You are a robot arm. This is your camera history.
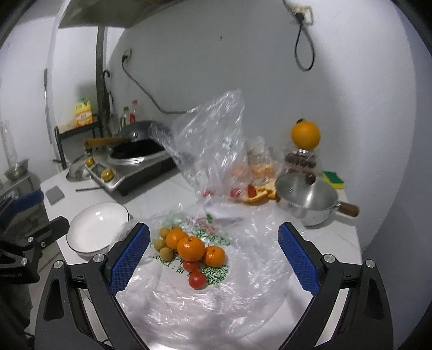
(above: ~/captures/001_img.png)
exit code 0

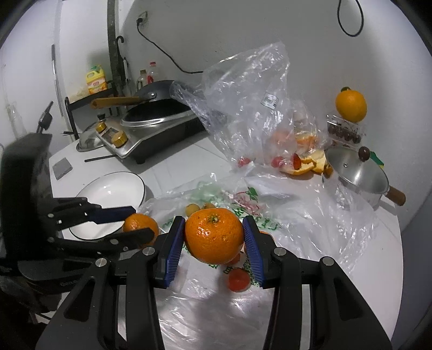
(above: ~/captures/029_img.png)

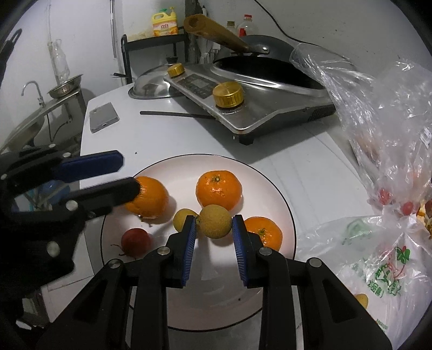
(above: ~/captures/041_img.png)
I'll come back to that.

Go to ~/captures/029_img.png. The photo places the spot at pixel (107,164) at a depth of 42.0 centimeters.
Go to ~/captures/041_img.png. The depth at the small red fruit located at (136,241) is 12.3 centimeters.
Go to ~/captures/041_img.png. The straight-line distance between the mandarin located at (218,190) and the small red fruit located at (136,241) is 8.6 centimeters.
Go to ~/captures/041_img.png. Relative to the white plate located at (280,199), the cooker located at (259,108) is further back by 3.7 centimeters.
